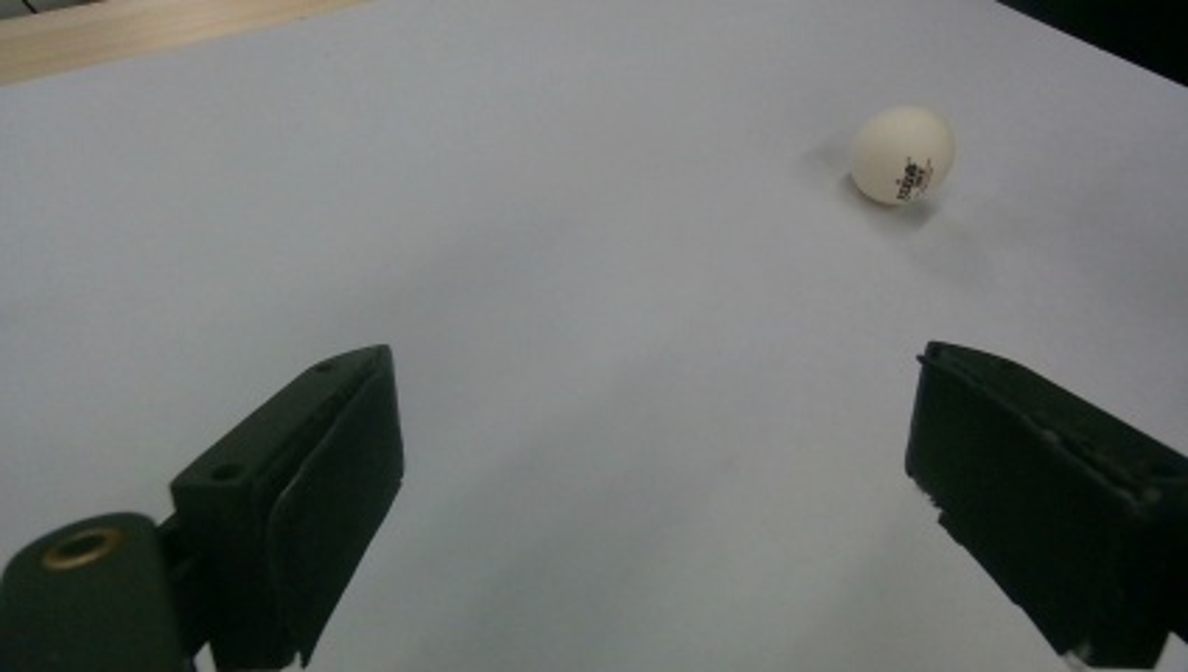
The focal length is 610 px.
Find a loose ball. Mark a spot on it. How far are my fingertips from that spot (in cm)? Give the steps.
Where the fingertips would meet: at (646, 376), depth ≈ 11.4 cm
Loose ball: at (900, 155), depth ≈ 24.0 cm
Ahead = object depth - fingertip depth = 24.0 - 11.4 = 12.6 cm
Right of the fingertips ≈ 11.2 cm
Down from the fingertips ≈ -7.9 cm
Straight-line distance = √(ahead² + right² + down²) = √(12.6² + 11.2² + (-7.9)²) = 18.6 cm
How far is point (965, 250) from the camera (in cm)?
25.5
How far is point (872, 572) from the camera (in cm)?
16.9
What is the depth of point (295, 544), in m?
0.064
